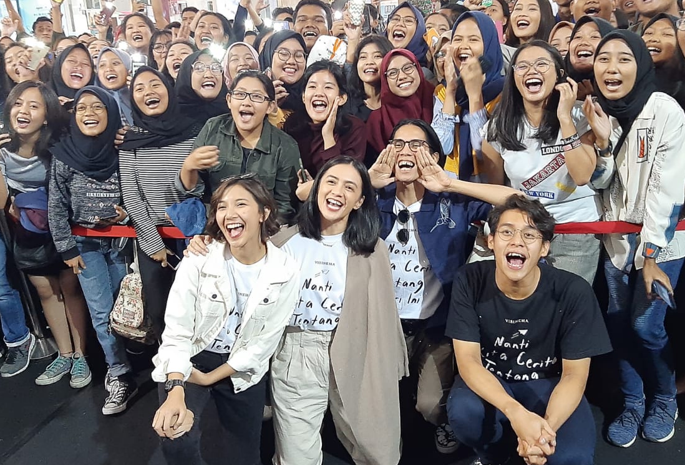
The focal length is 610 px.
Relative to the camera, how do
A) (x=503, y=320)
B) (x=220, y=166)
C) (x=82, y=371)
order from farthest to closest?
1. (x=82, y=371)
2. (x=220, y=166)
3. (x=503, y=320)

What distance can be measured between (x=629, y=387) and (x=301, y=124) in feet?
6.68

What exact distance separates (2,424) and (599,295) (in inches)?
125

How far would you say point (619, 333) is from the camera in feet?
9.08

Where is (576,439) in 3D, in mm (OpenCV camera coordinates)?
(873, 772, 2288)

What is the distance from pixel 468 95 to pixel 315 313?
1.27 m

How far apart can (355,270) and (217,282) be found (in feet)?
1.89

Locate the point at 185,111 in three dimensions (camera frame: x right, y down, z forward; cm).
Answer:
(-86, -67, 338)

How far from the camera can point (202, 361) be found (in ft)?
8.56

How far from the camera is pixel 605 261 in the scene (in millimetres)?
2747

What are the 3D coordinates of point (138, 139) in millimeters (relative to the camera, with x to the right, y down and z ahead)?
(-1006, -459, 3053)

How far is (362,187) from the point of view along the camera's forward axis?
2593 millimetres

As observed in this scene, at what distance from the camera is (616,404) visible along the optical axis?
10.0 feet

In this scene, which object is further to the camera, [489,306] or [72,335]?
[72,335]

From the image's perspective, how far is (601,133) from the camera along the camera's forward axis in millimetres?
2416

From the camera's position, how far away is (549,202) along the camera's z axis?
2628 mm

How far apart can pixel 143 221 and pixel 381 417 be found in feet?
4.96

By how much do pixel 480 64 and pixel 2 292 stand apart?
3013mm

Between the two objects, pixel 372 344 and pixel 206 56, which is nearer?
pixel 372 344

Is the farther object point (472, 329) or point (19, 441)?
point (19, 441)

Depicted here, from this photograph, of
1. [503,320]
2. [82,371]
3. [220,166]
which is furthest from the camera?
[82,371]

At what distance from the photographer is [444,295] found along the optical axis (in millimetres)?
2783

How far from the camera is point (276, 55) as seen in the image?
3561 mm
